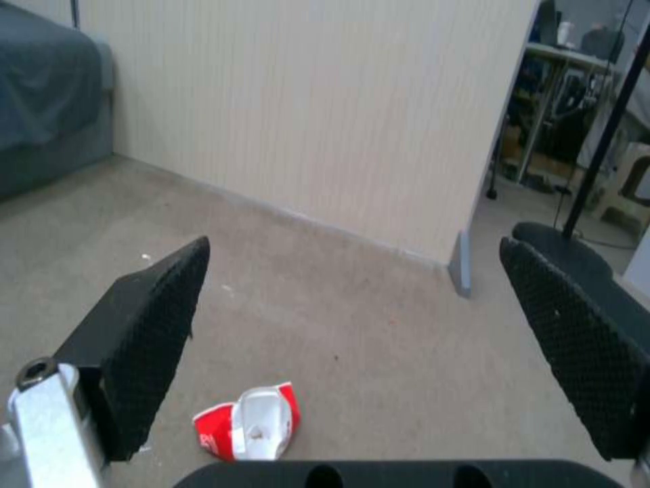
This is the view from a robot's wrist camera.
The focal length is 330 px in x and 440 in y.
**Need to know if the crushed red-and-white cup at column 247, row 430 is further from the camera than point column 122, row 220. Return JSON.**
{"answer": false}

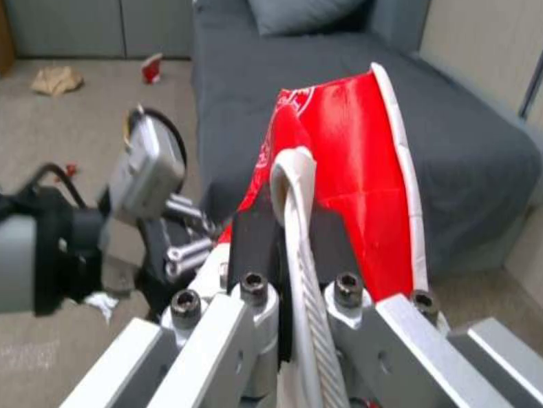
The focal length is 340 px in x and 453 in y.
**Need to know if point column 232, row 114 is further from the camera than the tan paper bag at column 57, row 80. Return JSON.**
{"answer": false}

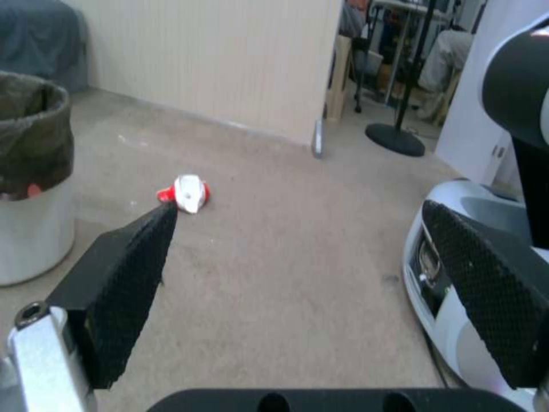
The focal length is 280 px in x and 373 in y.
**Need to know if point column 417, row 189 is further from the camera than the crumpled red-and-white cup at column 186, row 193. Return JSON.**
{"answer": true}

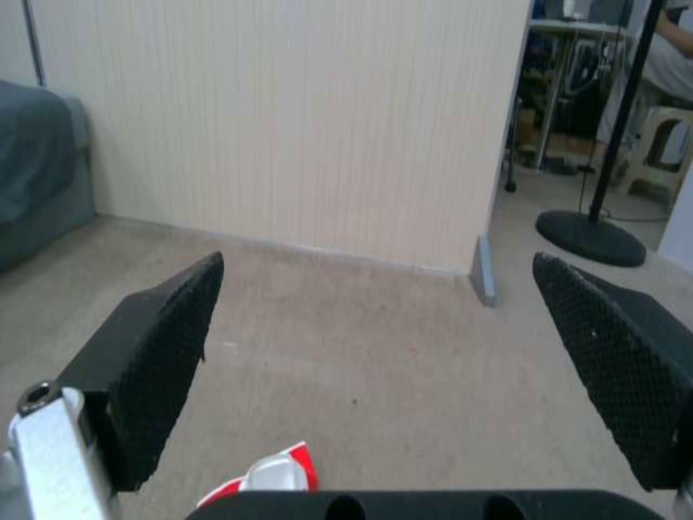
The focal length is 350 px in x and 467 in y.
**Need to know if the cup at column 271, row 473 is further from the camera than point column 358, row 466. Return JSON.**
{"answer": false}

